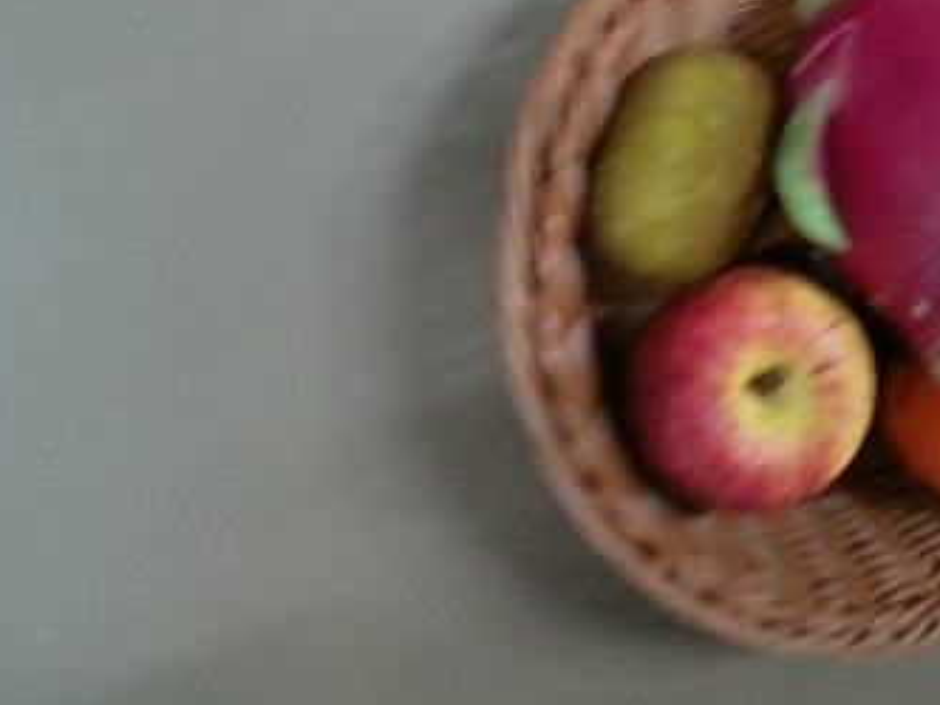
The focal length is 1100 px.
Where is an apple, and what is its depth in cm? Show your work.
Pixel: (751, 366)
Opposite edges: (627, 387), (876, 387)
Apparent span = 876 - 627 = 249 px
Actual span ~ 6.9 cm
Distance = focal length * actual span / apparent span = 1100 * 6.9 / 249 = 30.5 cm
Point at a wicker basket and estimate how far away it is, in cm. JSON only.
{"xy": [870, 570], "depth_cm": 35.2}
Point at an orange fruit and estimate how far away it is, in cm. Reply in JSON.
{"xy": [938, 437], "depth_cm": 33.8}
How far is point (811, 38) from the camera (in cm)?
31.0
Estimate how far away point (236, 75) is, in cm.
32.3
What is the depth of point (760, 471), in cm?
30.4
